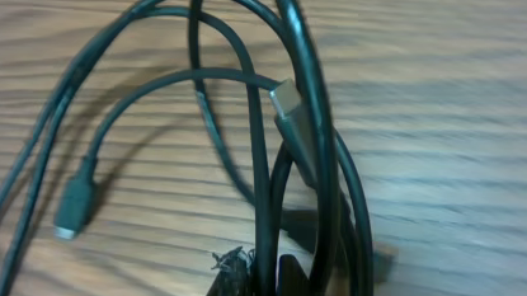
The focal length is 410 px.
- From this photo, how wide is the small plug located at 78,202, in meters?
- Somewhere near 0.014 m.
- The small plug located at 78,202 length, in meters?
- I'd guess 0.037 m.
